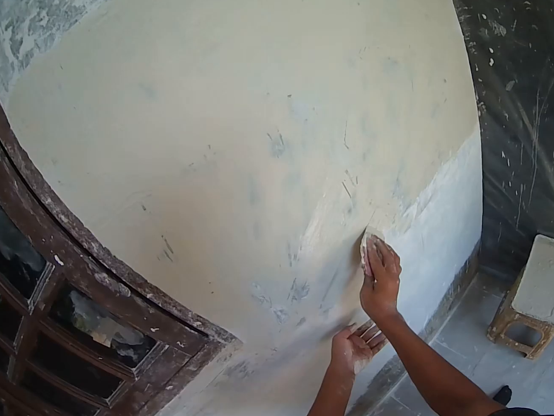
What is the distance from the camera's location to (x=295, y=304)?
44.7 centimetres

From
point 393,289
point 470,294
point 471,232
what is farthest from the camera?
point 470,294

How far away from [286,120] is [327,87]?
8.4cm

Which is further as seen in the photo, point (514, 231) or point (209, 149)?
point (514, 231)

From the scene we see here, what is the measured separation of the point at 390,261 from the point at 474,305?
46.68 inches

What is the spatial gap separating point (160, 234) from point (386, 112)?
0.41 metres

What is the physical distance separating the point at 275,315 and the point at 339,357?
166mm

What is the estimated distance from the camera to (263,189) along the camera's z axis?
0.35 meters

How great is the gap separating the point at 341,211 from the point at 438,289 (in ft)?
2.37

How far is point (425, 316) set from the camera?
2.825ft

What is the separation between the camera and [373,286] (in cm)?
43.3

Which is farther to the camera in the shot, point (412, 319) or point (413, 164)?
point (412, 319)

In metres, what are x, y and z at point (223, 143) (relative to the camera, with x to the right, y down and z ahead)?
(-0.066, -0.076, 0.304)

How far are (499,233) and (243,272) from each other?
1162 mm

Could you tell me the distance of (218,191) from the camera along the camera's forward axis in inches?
12.57

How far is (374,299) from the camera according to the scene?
0.42 metres

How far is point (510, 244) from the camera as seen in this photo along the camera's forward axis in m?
0.84

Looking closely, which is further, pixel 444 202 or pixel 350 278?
pixel 444 202

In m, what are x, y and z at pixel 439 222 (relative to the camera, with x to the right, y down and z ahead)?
(0.462, 0.043, 0.644)

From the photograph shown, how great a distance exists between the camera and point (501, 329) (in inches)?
29.93

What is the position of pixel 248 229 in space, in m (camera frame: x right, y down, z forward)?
(-0.040, 0.029, 0.356)

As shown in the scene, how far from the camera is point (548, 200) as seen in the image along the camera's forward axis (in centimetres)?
54.6

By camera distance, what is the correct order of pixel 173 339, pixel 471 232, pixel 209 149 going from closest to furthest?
pixel 209 149, pixel 173 339, pixel 471 232
